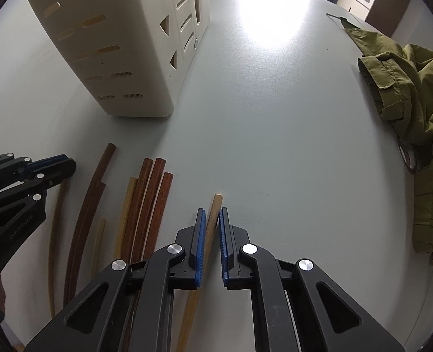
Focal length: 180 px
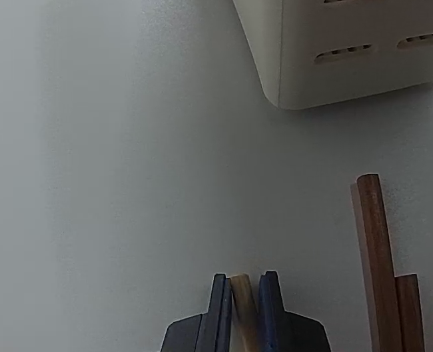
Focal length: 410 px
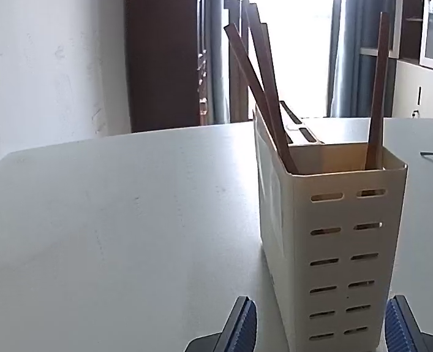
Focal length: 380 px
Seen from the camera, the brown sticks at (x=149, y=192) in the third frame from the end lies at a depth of 13 cm.
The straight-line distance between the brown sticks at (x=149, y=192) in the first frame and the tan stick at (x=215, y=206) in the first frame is 5 cm.
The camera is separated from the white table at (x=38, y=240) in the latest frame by 50 cm.
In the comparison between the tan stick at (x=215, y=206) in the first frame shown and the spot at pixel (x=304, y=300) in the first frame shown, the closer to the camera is the spot at pixel (x=304, y=300) in the first frame shown.
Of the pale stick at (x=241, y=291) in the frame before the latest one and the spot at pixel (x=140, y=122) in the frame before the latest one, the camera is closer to the pale stick at (x=241, y=291) in the frame before the latest one.
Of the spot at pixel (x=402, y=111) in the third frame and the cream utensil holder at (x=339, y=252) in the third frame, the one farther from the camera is the spot at pixel (x=402, y=111) in the third frame.
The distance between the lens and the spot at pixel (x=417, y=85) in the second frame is 14 cm.
